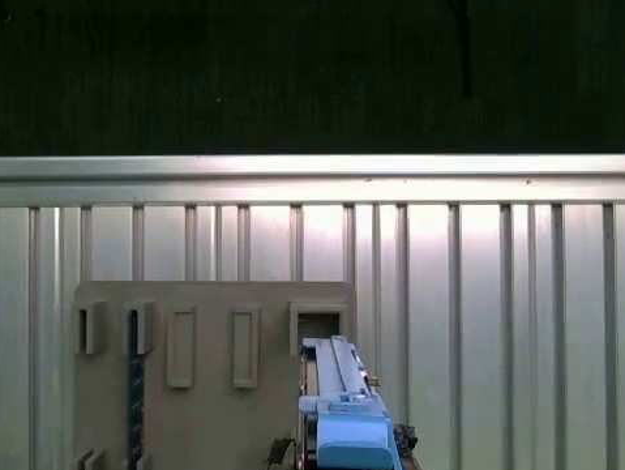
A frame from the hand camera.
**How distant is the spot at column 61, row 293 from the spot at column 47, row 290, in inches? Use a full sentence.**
Going straight from the spot at column 47, row 290 to the spot at column 61, row 293 covers 0.4 inches.

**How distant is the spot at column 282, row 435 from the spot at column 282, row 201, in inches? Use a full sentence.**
Going straight from the spot at column 282, row 201 to the spot at column 282, row 435 covers 6.8 inches.

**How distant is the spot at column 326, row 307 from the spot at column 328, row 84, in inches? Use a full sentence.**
Going straight from the spot at column 328, row 84 to the spot at column 326, row 307 covers 37.7 inches.

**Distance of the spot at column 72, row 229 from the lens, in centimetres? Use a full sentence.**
The camera is separated from the spot at column 72, row 229 by 38.6 centimetres.

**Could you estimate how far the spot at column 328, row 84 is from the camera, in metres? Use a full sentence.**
The z-distance from the camera to the spot at column 328, row 84 is 1.218 metres.

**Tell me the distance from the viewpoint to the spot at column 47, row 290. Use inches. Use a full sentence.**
Measured from the camera, the spot at column 47, row 290 is 15.1 inches away.

